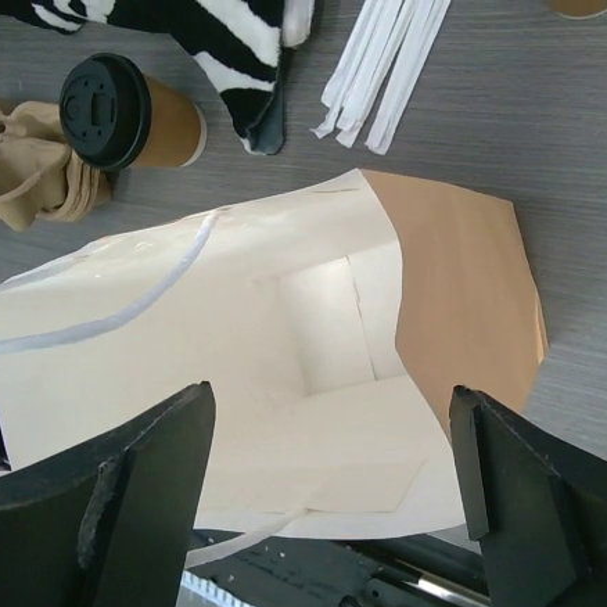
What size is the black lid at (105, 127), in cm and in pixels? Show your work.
True size ≈ 8.7 cm
Endpoints: (105, 53), (105, 169)
Apparent size = 169 − 53 = 116 px
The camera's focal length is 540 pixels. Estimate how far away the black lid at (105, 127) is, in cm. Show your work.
Depth = focal length × true size / apparent size = 540 × 8.7 / 116 = 40.5 cm
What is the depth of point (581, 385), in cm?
39.0
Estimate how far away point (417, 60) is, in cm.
40.6
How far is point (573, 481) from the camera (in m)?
0.081
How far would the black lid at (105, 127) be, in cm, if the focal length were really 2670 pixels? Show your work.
Depth = focal length × true size / apparent size = 2670 × 8.7 / 116 = 200.2 cm
